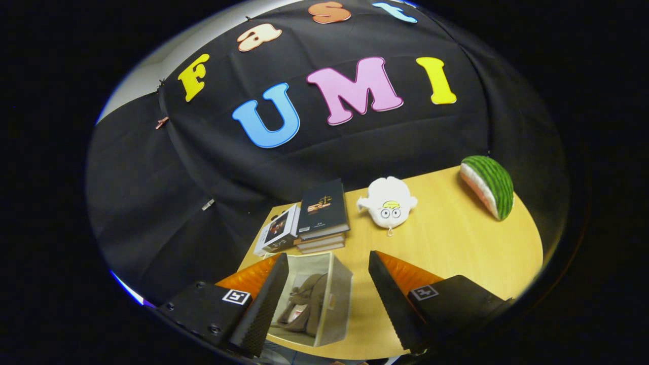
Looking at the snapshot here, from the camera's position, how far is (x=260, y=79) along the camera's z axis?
595 mm

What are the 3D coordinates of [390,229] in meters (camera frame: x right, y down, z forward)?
(0.197, 0.148, 0.492)

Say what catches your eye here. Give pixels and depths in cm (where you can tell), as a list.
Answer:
- watermelon slice [489,185]
- plush toy [388,205]: 48.3 cm
- smooth wood-look table [456,248]: 33.1 cm
- open storage box [332,299]: 25.3 cm

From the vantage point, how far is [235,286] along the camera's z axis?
3.28 inches

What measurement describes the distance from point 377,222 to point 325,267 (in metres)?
0.23

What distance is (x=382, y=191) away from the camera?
52.4cm

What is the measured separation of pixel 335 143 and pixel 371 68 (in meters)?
0.46

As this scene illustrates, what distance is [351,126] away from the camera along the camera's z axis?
0.71m

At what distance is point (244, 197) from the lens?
98.4 centimetres

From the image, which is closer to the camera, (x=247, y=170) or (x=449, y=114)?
(x=449, y=114)

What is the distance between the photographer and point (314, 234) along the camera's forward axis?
494 millimetres

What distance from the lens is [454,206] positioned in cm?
45.4

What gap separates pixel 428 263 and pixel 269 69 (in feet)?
3.51

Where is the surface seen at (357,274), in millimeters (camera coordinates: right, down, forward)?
(81, 278, 414)

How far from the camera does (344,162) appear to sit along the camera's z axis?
82.6cm

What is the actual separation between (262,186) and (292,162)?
0.878ft

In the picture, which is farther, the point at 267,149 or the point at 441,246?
the point at 267,149

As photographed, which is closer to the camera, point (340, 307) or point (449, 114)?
point (340, 307)
